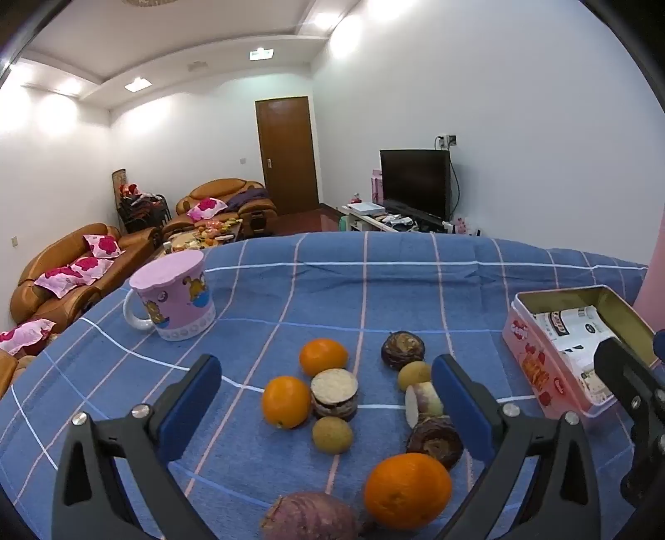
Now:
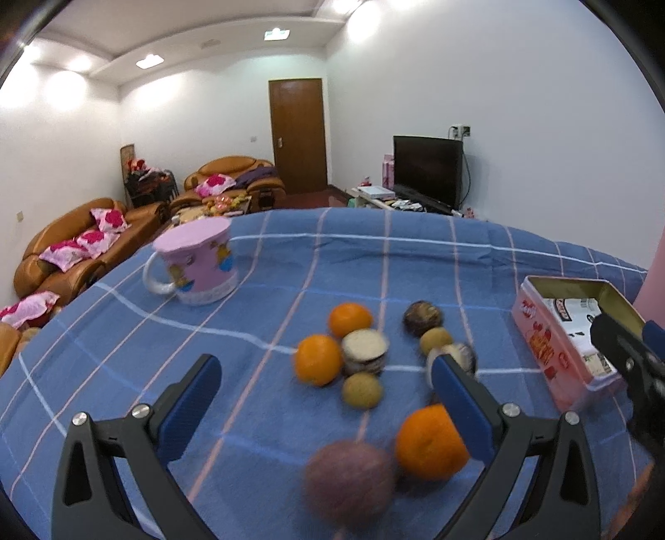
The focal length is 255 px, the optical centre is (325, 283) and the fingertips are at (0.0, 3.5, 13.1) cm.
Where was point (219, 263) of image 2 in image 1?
[192, 300]
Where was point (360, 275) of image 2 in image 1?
[338, 304]
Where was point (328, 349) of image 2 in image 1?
[296, 391]
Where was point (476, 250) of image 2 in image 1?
[462, 268]
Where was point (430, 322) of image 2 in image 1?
[409, 354]
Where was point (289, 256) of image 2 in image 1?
[267, 287]
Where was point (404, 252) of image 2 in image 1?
[385, 276]
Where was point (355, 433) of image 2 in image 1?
[326, 478]
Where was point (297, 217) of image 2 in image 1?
[274, 245]
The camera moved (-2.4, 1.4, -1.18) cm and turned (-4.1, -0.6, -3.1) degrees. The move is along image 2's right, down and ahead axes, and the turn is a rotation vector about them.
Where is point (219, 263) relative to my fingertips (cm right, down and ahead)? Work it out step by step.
In image 1: (192, 300)
Lens distortion: too large to triangulate
Depth ≈ 27.6 cm
Right of the camera ≈ -12.2 cm
Down from the camera ≈ -2.3 cm
From the fingertips = (right, down, depth) - fingertips = (-12.2, -2.3, 27.6) - (0.0, 3.5, 13.1) = (-12.2, -5.8, 14.5) cm
Between the fingers? no
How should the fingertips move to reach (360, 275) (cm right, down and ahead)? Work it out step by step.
In image 1: (338, 304)
Lens distortion: small
With the camera's turn undone = (338, 304) rotated by (4.1, 0.6, 3.1) degrees = (340, 286)
Parallax in x = 340 - 360 = -20 px
Pixels from centre = 340 - 325 = 15 px
Depth = (focal length * move right - pixels from centre * move ahead) / parallax = (255 * (-2.4) - 15 * (-1.18)) / (-20) = (-612 - (-17.7)) / (-20) = -594.3 / (-20) = 29.7 cm
Right of the camera = (x - centre x) * depth / focal length = (360 - 325) * 29.7 / 255 = 4.1 cm
Down from the camera = (y - centre y) * depth / focal length = (275 - 283) * 29.7 / 255 = -0.9 cm
From the fingertips = (right, down, depth) - fingertips = (4.1, -0.9, 29.7) - (0.0, 3.5, 13.1) = (4.1, -4.4, 16.6) cm
Between the fingers? no
